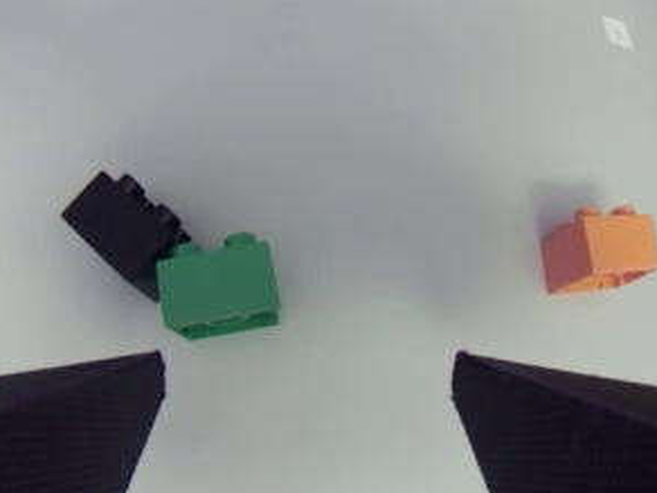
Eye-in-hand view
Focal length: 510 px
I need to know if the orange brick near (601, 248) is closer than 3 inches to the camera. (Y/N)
N

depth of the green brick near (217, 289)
5.2 inches

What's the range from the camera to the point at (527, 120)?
7.6 inches

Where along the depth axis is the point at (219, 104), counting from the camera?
7.2 inches

